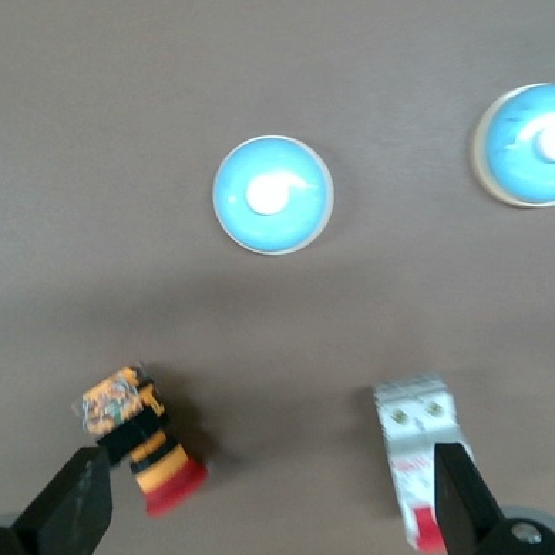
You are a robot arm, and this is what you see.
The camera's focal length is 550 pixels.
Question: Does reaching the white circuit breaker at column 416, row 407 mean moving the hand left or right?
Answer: Right.

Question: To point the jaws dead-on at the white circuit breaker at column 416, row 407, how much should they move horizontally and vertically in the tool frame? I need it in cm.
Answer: Right by 6.6 centimetres; down by 2.9 centimetres.

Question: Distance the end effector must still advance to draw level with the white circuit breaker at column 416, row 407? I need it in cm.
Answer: 10.7 centimetres.

